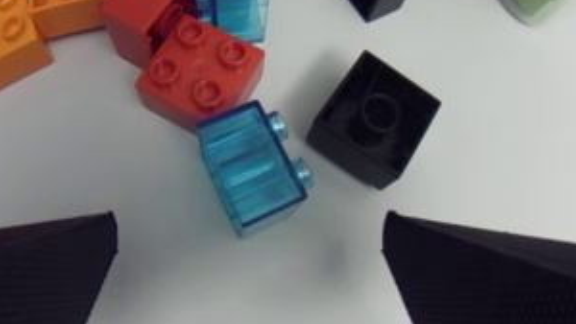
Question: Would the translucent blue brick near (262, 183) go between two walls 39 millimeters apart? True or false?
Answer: true

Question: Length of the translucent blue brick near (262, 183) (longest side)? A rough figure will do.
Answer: Roughly 34 millimeters at its longest.

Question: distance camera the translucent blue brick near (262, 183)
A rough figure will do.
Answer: About 115 millimeters from the camera.

